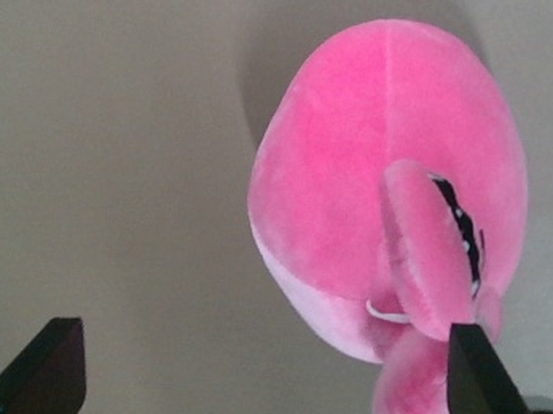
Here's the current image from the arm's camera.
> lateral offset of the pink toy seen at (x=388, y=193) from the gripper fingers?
Right 3.9 cm.
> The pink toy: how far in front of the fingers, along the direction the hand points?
5.5 cm.
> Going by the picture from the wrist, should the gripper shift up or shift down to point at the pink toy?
Up.
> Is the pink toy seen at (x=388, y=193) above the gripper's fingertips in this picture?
Yes.
